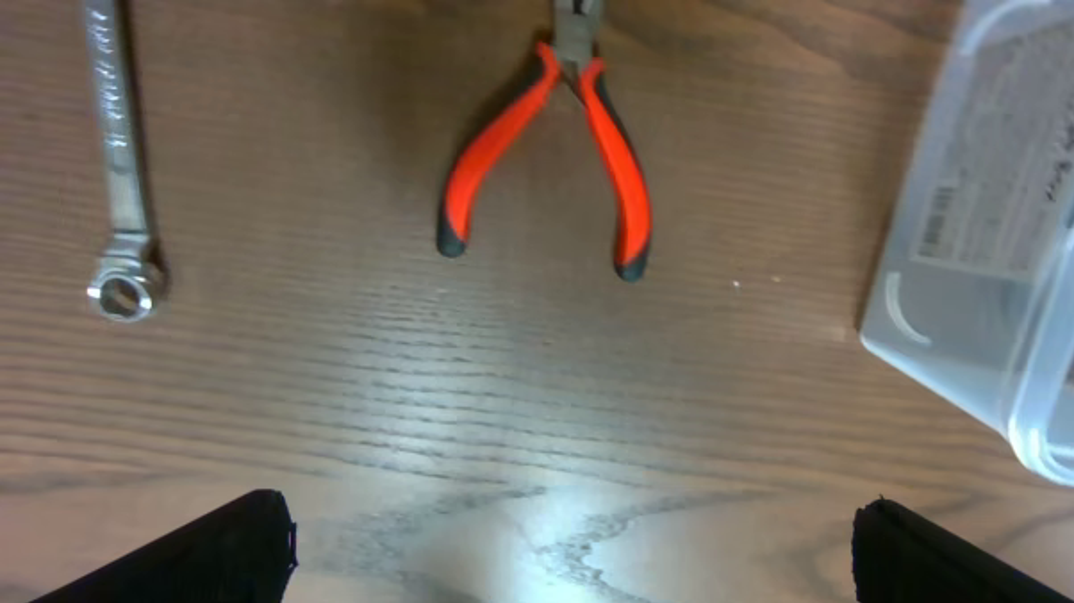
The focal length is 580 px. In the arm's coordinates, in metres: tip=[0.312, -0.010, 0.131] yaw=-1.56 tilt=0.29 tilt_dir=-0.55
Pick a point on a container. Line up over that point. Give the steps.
Container: at (992, 320)
Spot straight below the gripper: (515, 332)
Offset right in the image ≈ 0.142 m
Offset up in the image ≈ 0.017 m
Image right, in the arm's axes = (cos(yaw), sin(yaw)) = (cos(-1.56), sin(-1.56)) = (0.011, -1.000)
Image up, in the arm's axes = (-sin(yaw), cos(yaw)) = (1.000, 0.011)
Move = offset right × image right + offset up × image up = 0.142 × (0.011, -1.000) + 0.017 × (1.000, 0.011) = (0.019, -0.142) m
New position = tip + move = (0.312, -0.010) + (0.019, -0.142) = (0.331, -0.152) m
Distance to move = √(0.019² + (-0.142)²) = 0.143 m
Lined up already (within 0.02 m)? 0.143 ≥ 0.02, so no
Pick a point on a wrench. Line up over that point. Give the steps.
Wrench: at (129, 284)
Spot straight below the gripper: (515, 332)
Offset right in the image ≈ -0.137 m
Offset up in the image ≈ 0.021 m
Image right, in the arm's axes = (cos(yaw), sin(yaw)) = (cos(-1.56), sin(-1.56)) = (0.011, -1.000)
Image up, in the arm's axes = (-sin(yaw), cos(yaw)) = (1.000, 0.011)
Move = offset right × image right + offset up × image up = -0.137 × (0.011, -1.000) + 0.021 × (1.000, 0.011) = (0.019, 0.137) m
New position = tip + move = (0.312, -0.010) + (0.019, 0.137) = (0.331, 0.127) m
Distance to move = √(0.019² + 0.137²) = 0.138 m
Lined up already (within 0.02 m)? 0.138 ≥ 0.02, so no
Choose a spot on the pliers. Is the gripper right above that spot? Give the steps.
Pliers: at (564, 61)
Spot straight below the gripper: (515, 332)
Offset right in the image ≈ 0.018 m
Offset up in the image ≈ 0.102 m
Image right, in the arm's axes = (cos(yaw), sin(yaw)) = (cos(-1.56), sin(-1.56)) = (0.011, -1.000)
Image up, in the arm's axes = (-sin(yaw), cos(yaw)) = (1.000, 0.011)
Move = offset right × image right + offset up × image up = 0.018 × (0.011, -1.000) + 0.102 × (1.000, 0.011) = (0.102, -0.017) m
New position = tip + move = (0.312, -0.010) + (0.102, -0.017) = (0.414, -0.027) m
Distance to move = √(0.102² + (-0.017)²) = 0.103 m
Lined up (within 0.02 m)? 0.103 ≥ 0.02, so no
